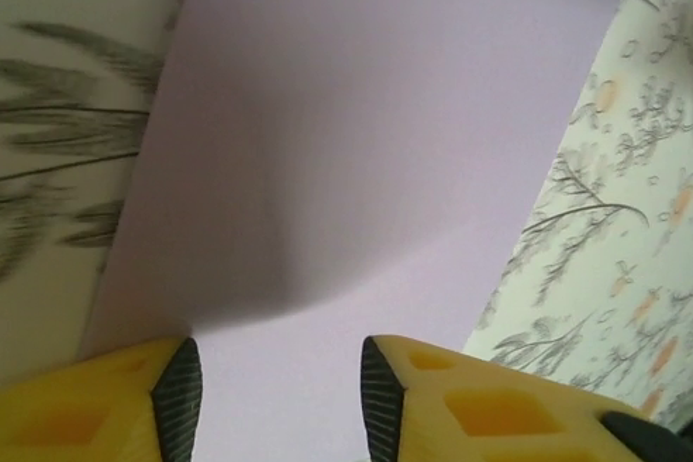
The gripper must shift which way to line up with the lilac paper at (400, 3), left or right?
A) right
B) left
A

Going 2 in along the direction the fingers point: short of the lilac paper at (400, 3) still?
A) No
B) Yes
A

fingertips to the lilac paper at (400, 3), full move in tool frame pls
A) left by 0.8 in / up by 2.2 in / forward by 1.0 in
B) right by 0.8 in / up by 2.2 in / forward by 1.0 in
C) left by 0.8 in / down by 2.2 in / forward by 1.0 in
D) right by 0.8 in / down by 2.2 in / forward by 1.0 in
B

